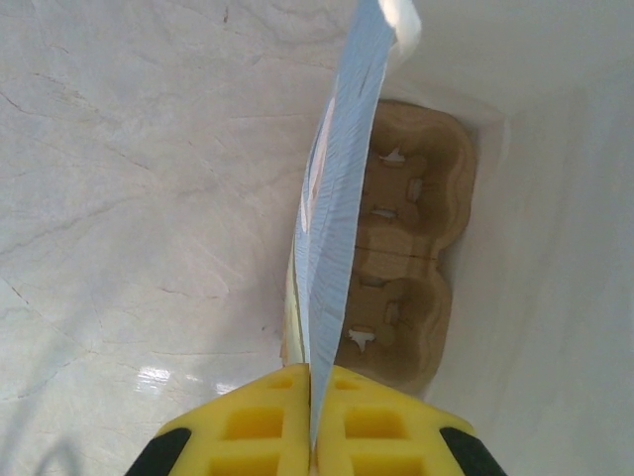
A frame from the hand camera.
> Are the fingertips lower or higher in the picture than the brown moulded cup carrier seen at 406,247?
lower
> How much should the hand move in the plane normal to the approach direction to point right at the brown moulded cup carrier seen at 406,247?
right 7.3 cm, then down 6.5 cm
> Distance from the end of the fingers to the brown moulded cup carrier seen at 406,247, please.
about 22.1 cm
